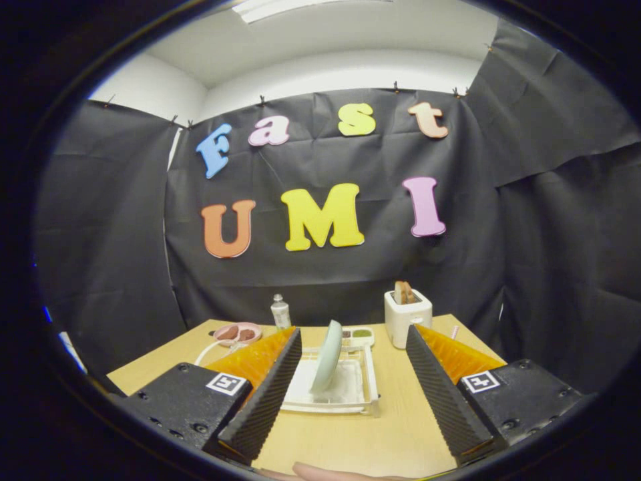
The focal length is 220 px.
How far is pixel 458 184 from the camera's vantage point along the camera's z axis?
32.88 inches

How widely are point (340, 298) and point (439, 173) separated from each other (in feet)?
2.618

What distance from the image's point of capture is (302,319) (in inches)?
36.42

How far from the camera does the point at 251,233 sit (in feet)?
3.162

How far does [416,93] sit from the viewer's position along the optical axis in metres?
0.847

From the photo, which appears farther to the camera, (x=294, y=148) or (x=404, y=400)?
(x=294, y=148)

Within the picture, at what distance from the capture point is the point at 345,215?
0.910 metres

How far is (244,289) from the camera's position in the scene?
3.159 ft

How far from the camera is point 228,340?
0.669m

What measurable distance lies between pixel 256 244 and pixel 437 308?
2.973 feet

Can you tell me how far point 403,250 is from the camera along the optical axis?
86.9cm

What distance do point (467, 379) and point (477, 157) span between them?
1169 millimetres

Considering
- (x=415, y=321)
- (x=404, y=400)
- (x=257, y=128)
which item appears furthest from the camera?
(x=257, y=128)

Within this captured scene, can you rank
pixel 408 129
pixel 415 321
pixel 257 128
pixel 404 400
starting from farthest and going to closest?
pixel 257 128, pixel 408 129, pixel 415 321, pixel 404 400

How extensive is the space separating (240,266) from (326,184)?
586 mm

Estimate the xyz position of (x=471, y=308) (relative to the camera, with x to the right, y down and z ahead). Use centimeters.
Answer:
(72.2, 38.5, 81.1)

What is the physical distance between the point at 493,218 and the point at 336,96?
1.101 m

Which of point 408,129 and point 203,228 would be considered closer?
point 408,129

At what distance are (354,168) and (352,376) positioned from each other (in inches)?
35.68

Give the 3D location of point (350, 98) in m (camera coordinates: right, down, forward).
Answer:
(0.121, -0.881, 0.906)

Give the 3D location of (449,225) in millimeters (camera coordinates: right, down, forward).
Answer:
(577, -83, 843)

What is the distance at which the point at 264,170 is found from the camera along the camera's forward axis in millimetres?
961
